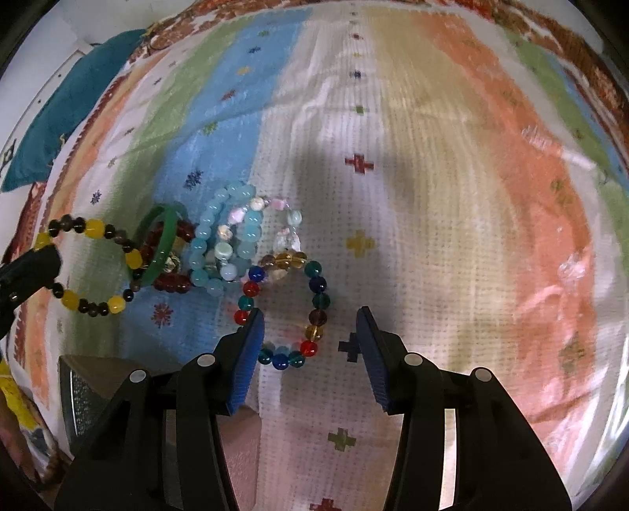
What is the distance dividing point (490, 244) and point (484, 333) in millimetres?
57

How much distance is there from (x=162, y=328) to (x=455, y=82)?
0.350 metres

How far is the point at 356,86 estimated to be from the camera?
179 mm

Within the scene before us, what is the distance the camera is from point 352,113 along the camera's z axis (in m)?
0.168

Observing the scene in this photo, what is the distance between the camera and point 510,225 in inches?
4.98

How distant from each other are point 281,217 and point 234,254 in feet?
0.128

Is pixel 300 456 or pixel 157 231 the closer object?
pixel 300 456

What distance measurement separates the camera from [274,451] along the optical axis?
11.4 centimetres

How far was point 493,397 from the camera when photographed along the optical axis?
0.050 meters

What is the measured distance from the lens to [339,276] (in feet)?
0.451

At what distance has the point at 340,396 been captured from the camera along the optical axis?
11.7 cm

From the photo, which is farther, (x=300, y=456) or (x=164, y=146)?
(x=164, y=146)

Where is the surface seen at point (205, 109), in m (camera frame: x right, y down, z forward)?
(-0.122, -0.166, 0.214)

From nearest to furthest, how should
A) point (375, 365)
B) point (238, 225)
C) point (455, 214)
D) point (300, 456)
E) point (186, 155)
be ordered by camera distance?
1. point (375, 365)
2. point (300, 456)
3. point (455, 214)
4. point (238, 225)
5. point (186, 155)

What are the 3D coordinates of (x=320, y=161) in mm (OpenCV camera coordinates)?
(5, -67, 160)

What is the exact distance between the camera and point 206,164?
18.5 centimetres

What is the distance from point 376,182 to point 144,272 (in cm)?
17.9
